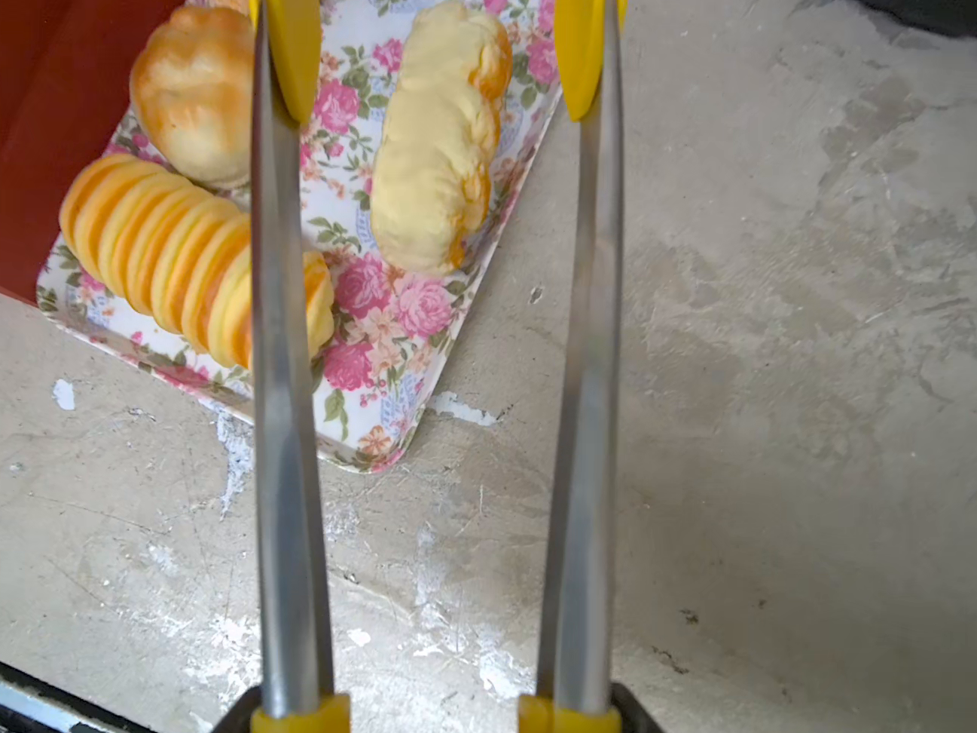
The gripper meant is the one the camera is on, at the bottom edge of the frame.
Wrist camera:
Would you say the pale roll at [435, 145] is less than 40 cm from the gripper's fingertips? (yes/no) Yes
